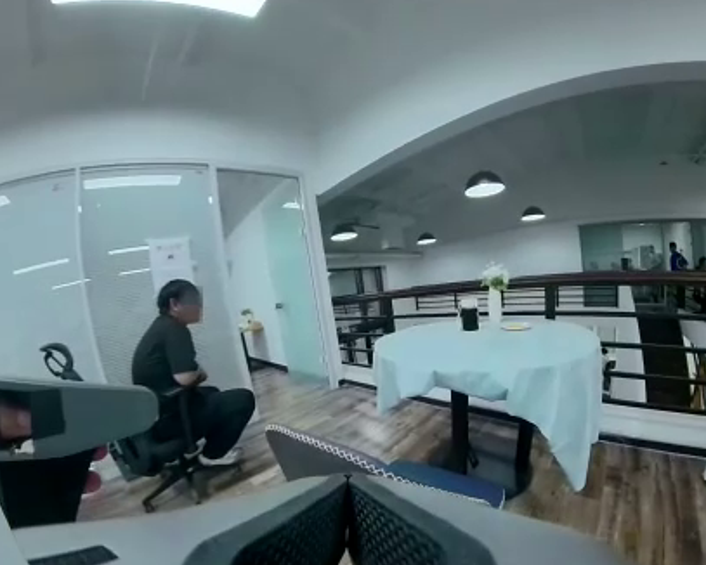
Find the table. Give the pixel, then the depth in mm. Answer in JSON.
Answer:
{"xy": [490, 364], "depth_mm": 701}

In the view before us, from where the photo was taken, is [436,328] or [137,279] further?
[137,279]

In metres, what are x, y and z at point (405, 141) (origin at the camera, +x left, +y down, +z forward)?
(-0.406, -1.143, 2.056)

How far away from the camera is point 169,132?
6.349ft

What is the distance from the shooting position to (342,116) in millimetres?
2540

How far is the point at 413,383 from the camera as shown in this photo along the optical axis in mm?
786

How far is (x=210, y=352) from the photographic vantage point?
191.4 centimetres

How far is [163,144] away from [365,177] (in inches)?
71.28

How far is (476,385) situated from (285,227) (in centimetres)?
276.1

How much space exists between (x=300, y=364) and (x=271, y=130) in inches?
103.80

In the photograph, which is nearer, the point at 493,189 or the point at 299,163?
the point at 299,163

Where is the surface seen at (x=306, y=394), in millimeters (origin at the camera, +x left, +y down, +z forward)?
(513, 1190, 2615)

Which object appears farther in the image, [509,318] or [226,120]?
[226,120]

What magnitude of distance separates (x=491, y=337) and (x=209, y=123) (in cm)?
279.3

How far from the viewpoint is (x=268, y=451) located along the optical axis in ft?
5.052

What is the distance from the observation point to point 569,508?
2.159 ft

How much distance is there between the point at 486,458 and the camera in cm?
114.2

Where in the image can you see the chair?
(377,470)

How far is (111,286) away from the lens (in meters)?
1.521
